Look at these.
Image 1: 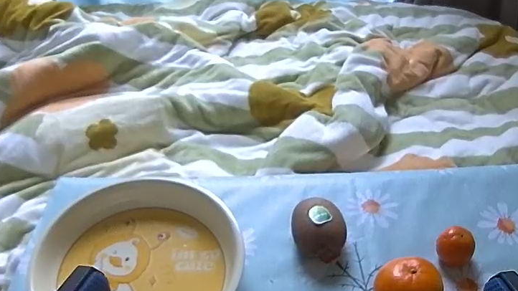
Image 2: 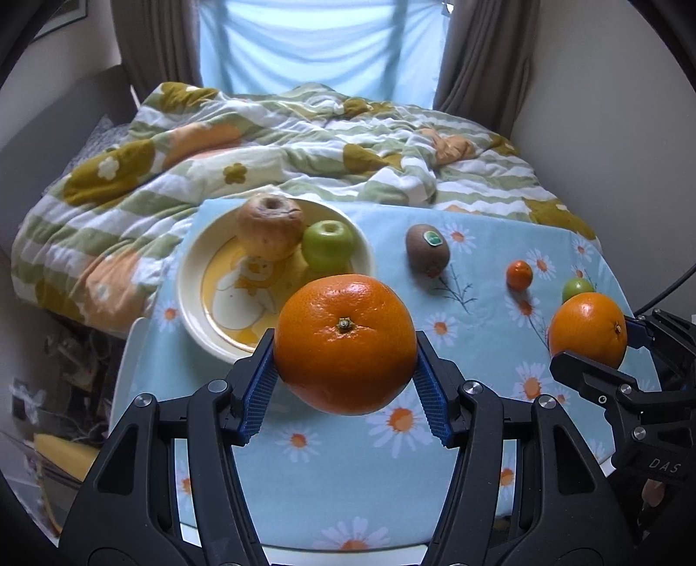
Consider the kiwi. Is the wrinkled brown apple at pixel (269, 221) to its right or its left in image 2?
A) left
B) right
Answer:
A
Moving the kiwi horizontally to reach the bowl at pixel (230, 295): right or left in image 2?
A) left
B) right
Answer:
A
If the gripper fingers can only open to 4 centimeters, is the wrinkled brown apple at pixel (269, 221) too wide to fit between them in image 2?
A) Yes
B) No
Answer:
A
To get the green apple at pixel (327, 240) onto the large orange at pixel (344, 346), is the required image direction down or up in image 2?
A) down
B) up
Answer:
A
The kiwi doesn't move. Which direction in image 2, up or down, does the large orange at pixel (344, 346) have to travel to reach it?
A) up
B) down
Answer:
A
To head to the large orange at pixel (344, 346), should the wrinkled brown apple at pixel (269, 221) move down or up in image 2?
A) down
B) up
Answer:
A
